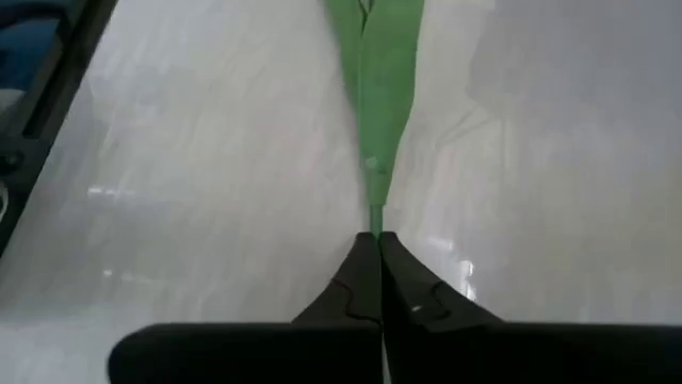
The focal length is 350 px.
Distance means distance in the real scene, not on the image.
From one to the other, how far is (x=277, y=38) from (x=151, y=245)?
73 millimetres

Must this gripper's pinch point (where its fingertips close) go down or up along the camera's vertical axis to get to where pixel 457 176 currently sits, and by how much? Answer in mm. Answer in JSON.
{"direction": "up", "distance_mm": 24}

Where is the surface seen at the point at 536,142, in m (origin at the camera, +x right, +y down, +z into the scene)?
(0.060, -0.016, 0.107)

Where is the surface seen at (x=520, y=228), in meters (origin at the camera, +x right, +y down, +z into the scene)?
(0.052, 0.011, 0.102)

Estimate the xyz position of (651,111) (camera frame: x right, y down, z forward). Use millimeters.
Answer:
(100, -26, 111)

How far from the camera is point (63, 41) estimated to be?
0.11 metres

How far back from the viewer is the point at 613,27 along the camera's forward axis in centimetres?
11.6

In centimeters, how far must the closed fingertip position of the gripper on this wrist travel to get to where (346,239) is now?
1.5

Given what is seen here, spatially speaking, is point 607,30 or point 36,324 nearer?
point 36,324

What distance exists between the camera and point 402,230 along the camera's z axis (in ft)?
0.33

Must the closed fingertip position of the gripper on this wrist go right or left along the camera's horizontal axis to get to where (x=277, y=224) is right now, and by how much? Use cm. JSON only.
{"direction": "left", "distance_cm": 3.0}

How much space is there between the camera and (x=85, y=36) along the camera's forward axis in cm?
10.8

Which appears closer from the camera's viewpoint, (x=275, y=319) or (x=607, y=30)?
(x=275, y=319)

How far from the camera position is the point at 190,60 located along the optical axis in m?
0.11

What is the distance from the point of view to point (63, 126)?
0.10m

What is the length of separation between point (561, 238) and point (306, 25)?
0.337 feet

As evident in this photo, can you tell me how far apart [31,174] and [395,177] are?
4.20 inches

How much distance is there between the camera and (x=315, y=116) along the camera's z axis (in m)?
0.11

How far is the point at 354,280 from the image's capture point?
0.243ft

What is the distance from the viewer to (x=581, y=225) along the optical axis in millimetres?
103

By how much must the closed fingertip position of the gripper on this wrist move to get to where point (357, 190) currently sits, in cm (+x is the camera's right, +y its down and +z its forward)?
(-0.7, -1.9, -0.7)

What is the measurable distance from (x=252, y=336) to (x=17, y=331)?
0.10 m

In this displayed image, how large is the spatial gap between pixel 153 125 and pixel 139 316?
0.06 m
